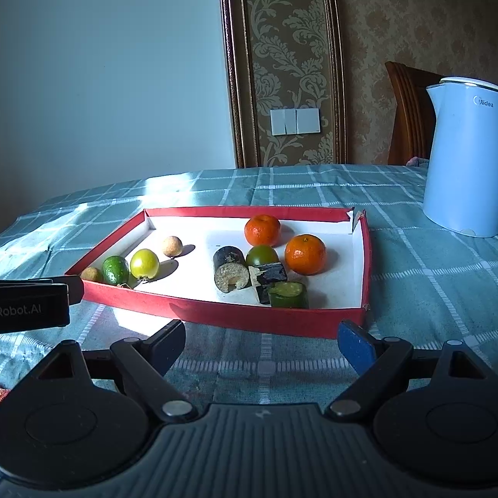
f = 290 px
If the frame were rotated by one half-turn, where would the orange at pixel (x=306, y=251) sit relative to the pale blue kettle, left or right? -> right
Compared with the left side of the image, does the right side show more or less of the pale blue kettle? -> more
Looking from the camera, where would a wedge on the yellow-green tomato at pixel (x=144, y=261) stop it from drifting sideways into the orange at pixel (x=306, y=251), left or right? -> right
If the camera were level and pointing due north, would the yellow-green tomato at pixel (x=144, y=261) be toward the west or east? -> west
